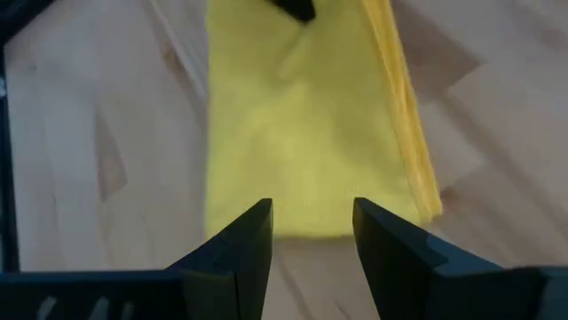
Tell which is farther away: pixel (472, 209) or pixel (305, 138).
pixel (305, 138)

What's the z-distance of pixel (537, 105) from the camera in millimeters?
166 mm

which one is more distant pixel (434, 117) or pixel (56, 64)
pixel (56, 64)

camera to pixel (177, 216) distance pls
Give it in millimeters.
227 mm

